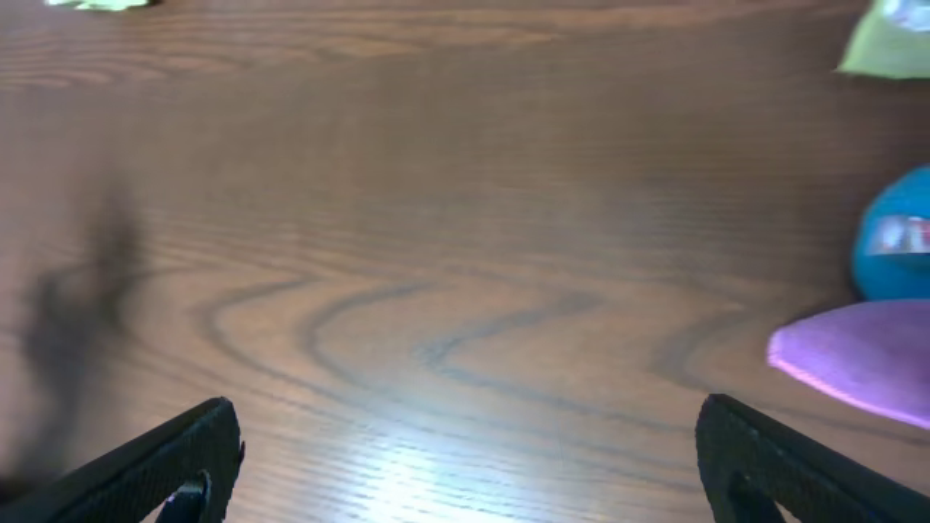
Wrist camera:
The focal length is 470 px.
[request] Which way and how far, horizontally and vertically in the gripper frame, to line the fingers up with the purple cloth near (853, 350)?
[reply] In the tool frame, pointing the fingers straight at the purple cloth near (853, 350) calls for a shift of 18.3 cm to the right and 5.8 cm down.
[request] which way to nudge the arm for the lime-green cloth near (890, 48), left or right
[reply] Right!
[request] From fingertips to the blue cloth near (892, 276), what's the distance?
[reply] The blue cloth near (892, 276) is 25.3 cm away.
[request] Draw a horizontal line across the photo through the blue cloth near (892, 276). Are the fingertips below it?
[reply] Yes.
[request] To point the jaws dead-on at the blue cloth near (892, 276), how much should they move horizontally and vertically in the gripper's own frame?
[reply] The in-plane displacement from the gripper axis to the blue cloth near (892, 276) amounts to 21.2 cm to the right and 3.2 cm down.
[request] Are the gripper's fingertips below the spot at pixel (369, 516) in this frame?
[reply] No.
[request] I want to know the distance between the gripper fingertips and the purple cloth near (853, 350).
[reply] 22.2 cm in a straight line.
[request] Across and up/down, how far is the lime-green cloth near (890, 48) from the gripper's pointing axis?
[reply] Shift 22.2 cm to the right and 7.0 cm up.
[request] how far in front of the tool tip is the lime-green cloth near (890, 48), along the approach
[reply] Roughly 19.7 cm.
